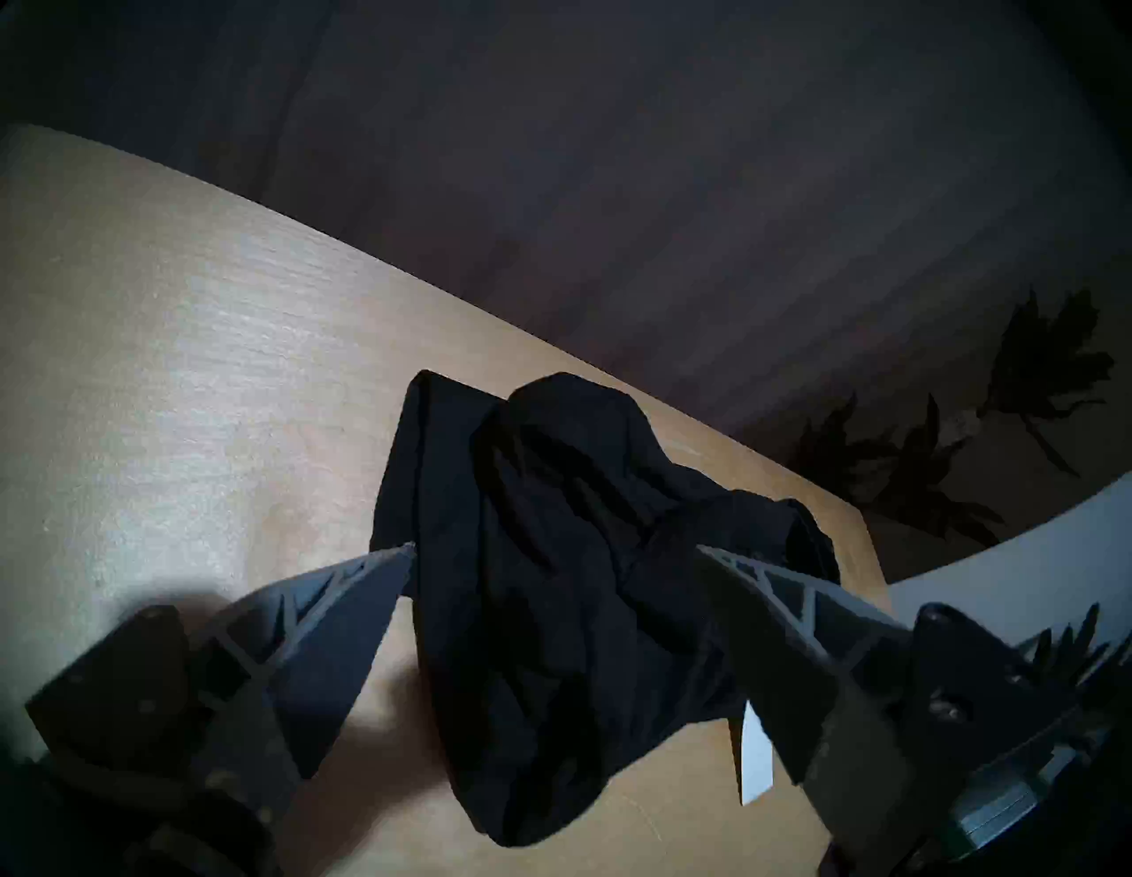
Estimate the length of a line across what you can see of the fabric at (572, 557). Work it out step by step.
Physical size ≈ 23.1 cm
Edge pixels: (463, 385), (680, 727)
Apparent size = sqrt((680 - 463)^2 + (727 - 385)^2) = 405 px
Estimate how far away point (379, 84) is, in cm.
57.0
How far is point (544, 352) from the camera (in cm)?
32.7
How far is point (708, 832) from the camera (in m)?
0.217
